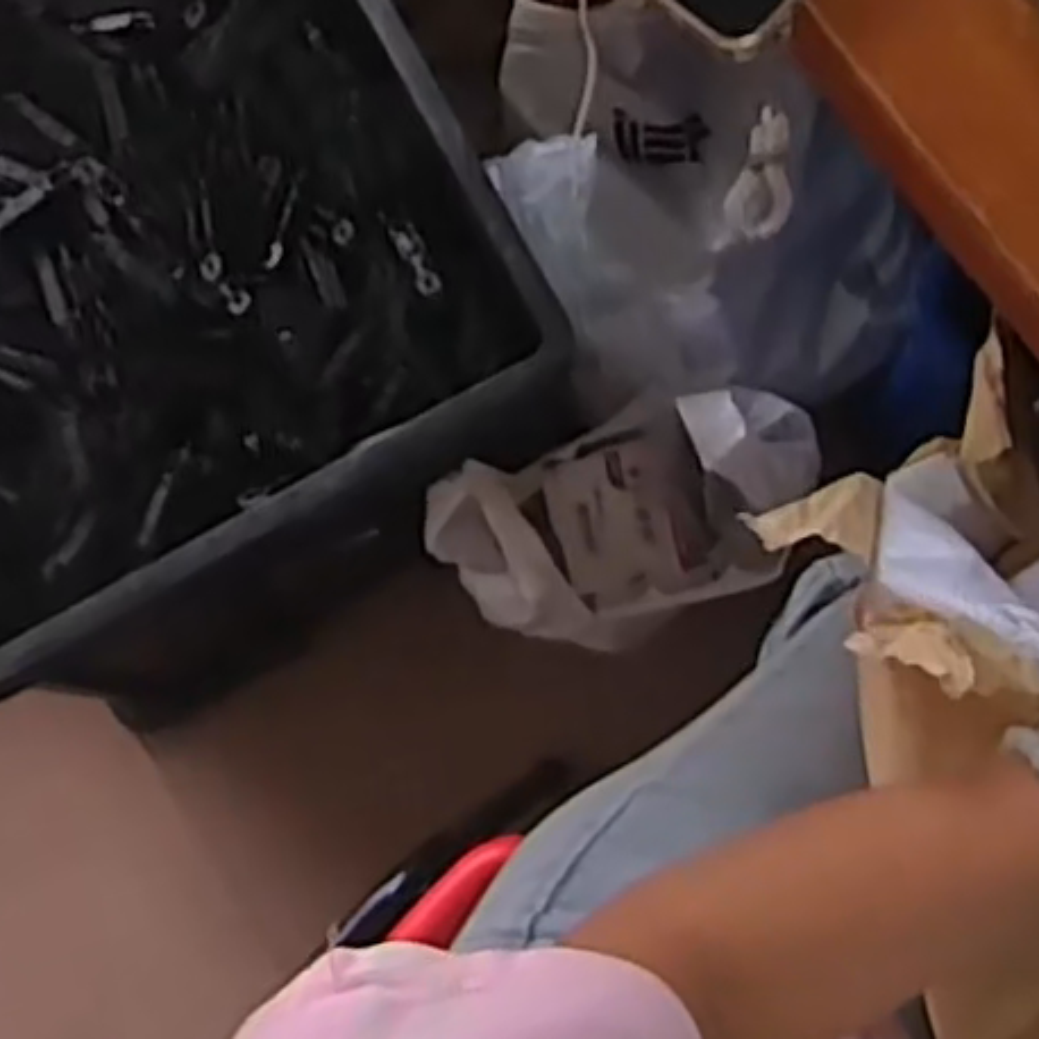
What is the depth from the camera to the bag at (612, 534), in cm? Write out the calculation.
Edges: (428, 554), (808, 415)
Real size across the line of sight ≈ 27.3 cm
Size in the image = √((808 − 428)² + (554 − 415)²) = 405 px
Focal length ≈ 1370 px
Distance = focal length × real size / size in the image = 1370 × 27.3 / 405 = 92.3 cm
